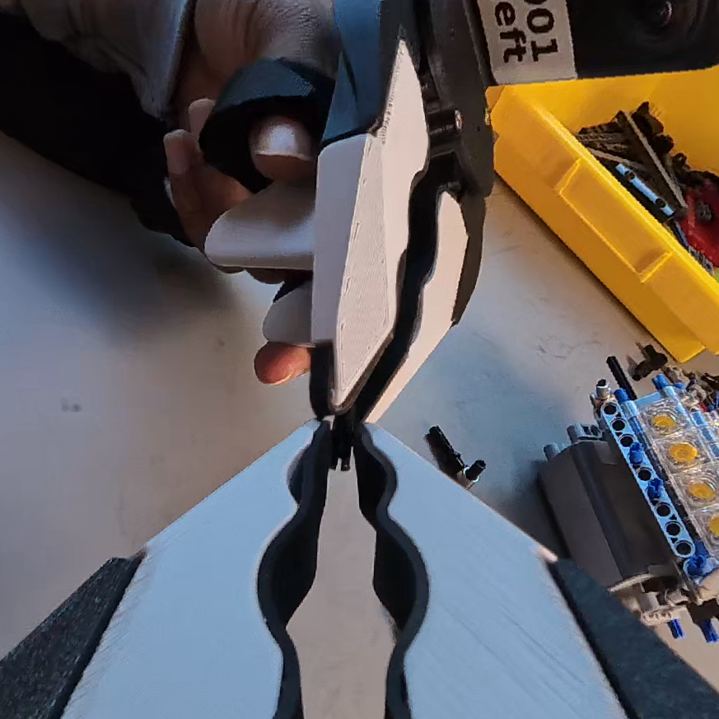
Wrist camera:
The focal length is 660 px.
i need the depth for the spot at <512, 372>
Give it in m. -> 0.350
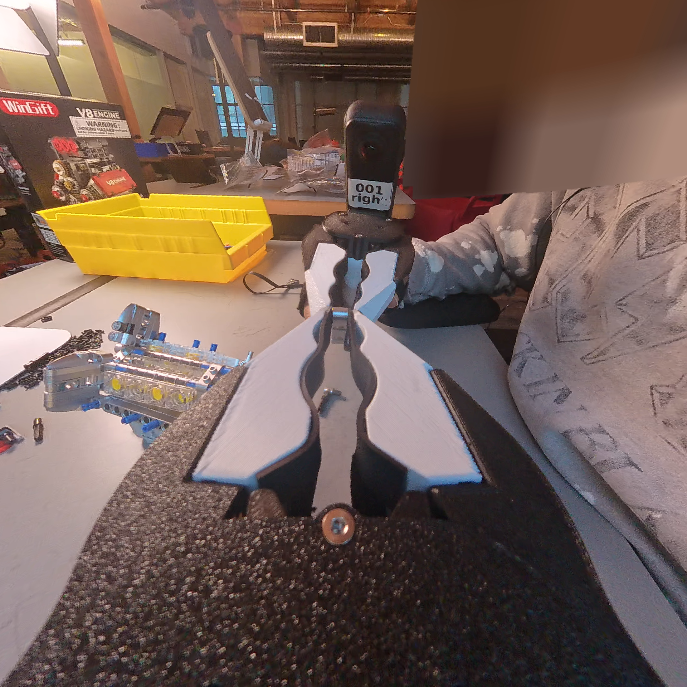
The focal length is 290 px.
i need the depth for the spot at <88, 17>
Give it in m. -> 2.815
